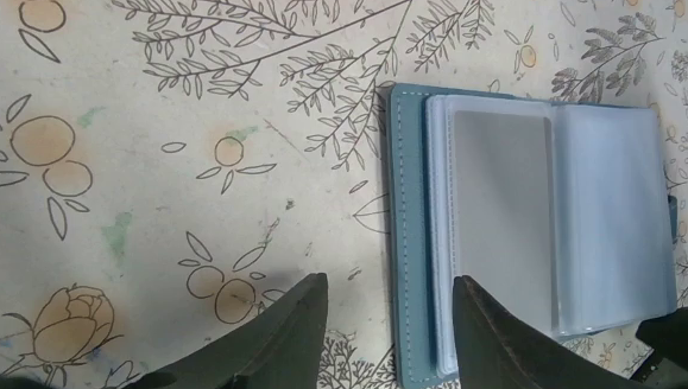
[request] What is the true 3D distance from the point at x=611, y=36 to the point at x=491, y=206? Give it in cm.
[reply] Around 12.3 cm.
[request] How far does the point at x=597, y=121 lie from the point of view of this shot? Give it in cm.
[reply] Around 21.0 cm.
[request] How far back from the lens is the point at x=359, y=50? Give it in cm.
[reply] Around 16.9 cm.
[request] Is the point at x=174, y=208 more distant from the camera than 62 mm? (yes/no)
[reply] Yes.
